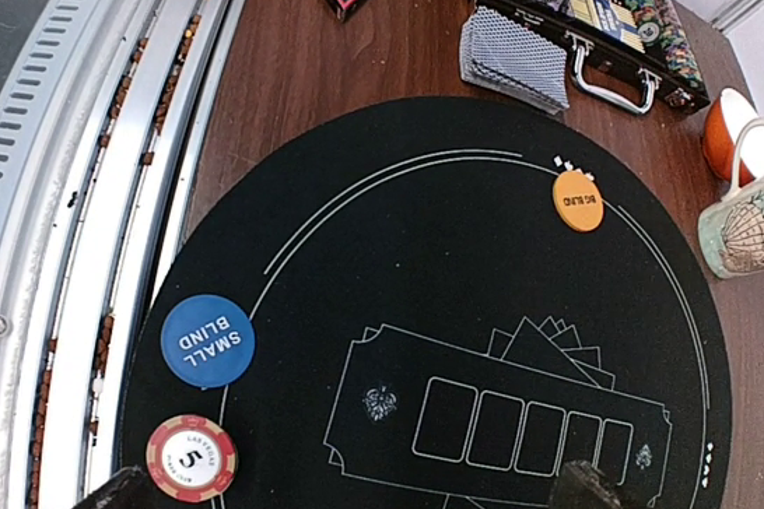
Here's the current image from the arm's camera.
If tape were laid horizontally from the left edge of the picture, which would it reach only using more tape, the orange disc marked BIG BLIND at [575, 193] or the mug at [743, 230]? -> the mug
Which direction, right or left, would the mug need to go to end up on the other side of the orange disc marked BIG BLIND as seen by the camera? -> left
